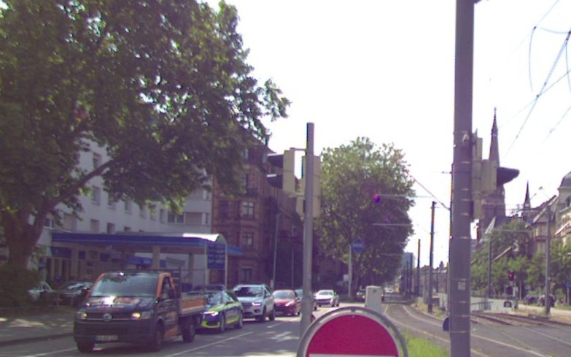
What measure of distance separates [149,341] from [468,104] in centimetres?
1090

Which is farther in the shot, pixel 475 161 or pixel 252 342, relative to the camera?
pixel 252 342

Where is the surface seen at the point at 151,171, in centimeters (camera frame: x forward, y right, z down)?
(3630, -616, -20)

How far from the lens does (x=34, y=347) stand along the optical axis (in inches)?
826

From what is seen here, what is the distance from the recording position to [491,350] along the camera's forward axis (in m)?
17.9

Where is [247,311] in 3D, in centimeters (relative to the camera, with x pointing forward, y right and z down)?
(3166, -155, 556)

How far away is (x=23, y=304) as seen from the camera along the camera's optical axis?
108 feet

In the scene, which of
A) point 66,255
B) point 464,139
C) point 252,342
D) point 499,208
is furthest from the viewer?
point 66,255

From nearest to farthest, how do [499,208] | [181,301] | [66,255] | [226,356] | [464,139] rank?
[464,139] → [226,356] → [181,301] → [499,208] → [66,255]

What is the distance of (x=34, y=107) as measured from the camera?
29.3 m

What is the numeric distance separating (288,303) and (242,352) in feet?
72.8

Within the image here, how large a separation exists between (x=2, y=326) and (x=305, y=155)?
68.1 ft

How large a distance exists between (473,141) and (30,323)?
2416cm

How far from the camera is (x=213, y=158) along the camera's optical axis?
37792mm

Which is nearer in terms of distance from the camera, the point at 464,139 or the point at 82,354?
the point at 464,139

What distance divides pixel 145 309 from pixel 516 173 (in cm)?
1121

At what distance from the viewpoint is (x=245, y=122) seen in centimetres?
3843

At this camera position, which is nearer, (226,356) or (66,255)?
(226,356)

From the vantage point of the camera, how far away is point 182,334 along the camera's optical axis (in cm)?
2051

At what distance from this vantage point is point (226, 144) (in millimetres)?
38010

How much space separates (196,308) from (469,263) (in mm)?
13347

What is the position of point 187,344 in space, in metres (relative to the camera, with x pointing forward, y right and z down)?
(20.66, -2.66, 4.53)

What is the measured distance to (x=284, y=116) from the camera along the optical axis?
124ft
